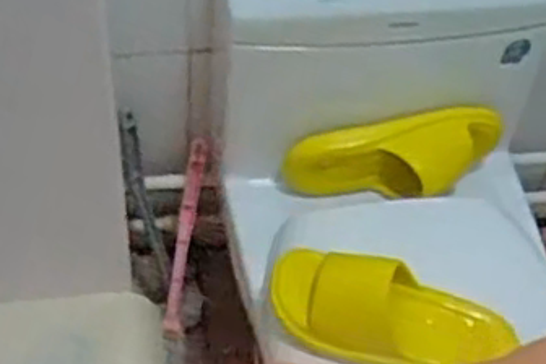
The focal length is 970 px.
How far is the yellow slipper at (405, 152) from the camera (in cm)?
118.9
